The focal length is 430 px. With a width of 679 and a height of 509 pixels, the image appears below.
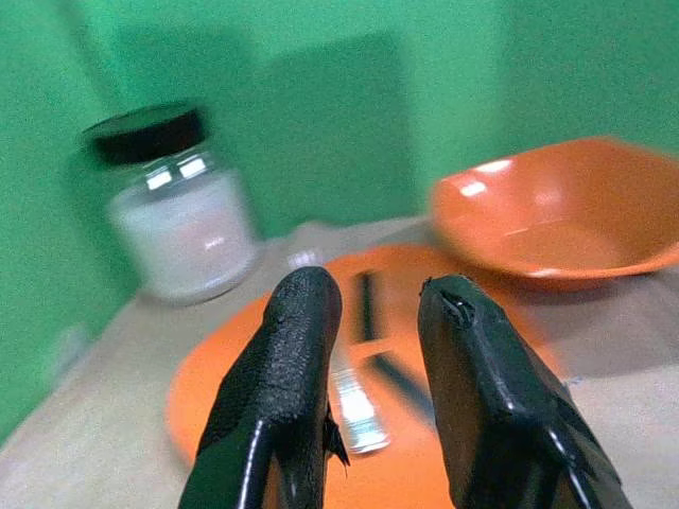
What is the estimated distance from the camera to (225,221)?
1.228ft

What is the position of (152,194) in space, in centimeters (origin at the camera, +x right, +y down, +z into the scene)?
(-14.7, -4.7, 33.4)

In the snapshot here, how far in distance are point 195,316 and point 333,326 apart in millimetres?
301

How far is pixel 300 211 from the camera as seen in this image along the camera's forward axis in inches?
17.54

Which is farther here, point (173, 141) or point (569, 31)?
point (569, 31)

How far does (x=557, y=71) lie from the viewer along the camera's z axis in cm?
38.1

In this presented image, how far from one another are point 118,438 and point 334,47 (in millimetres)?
340

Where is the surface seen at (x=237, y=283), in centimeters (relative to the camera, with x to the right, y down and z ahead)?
(-9.4, 2.6, 38.9)

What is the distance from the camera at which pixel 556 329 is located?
0.926 feet

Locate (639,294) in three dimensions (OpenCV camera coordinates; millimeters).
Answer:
(203, 27, 294)

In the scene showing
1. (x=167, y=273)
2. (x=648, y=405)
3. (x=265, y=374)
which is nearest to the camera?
(x=265, y=374)

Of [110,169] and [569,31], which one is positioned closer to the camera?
[110,169]

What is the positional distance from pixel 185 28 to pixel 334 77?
0.440 feet

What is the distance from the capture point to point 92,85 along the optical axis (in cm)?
38.0

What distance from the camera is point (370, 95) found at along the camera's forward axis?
39.3cm

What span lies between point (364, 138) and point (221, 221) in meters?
0.15

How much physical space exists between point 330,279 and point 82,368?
30.9 centimetres

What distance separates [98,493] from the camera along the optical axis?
0.23 m

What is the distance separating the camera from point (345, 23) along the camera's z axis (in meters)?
0.37

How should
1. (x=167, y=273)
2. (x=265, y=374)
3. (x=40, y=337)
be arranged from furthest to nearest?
1. (x=167, y=273)
2. (x=40, y=337)
3. (x=265, y=374)

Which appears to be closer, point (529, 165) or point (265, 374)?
point (265, 374)

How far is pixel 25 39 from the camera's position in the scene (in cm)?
33.1
